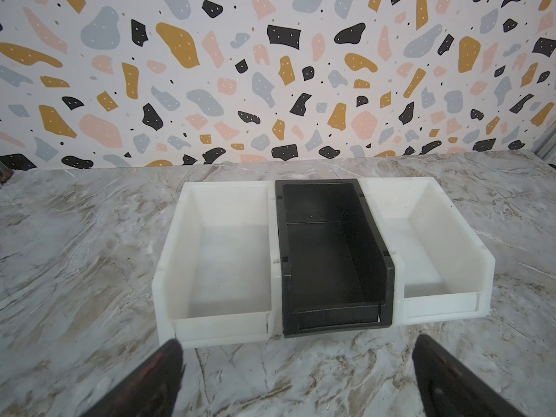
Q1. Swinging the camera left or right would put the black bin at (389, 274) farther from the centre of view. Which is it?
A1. Left.

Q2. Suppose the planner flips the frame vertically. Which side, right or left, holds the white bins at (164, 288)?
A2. Left.

